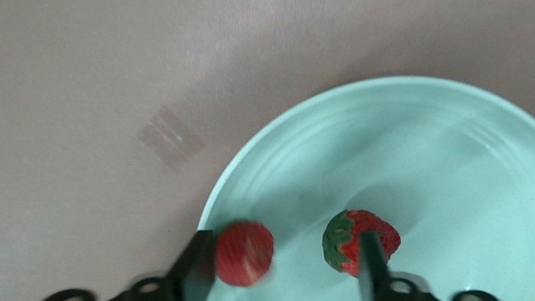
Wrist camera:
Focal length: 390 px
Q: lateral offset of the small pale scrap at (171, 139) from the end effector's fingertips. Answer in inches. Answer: Left by 2.4 inches
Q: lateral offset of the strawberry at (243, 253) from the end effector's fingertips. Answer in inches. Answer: Left by 0.7 inches
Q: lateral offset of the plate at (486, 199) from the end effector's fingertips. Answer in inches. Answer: Right by 3.9 inches
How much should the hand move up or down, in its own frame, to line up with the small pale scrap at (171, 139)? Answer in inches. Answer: Up by 1.6 inches
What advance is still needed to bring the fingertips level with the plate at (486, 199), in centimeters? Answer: 3.1 centimeters
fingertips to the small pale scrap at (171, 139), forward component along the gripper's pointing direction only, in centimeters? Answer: 3.7 centimeters
